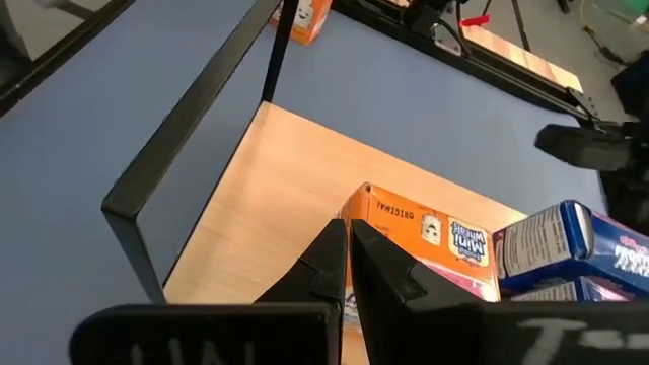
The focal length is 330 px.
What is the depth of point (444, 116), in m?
0.472
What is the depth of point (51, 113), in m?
0.286
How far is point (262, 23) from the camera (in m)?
0.165
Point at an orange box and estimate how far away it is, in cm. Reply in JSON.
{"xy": [449, 243], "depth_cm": 14.2}
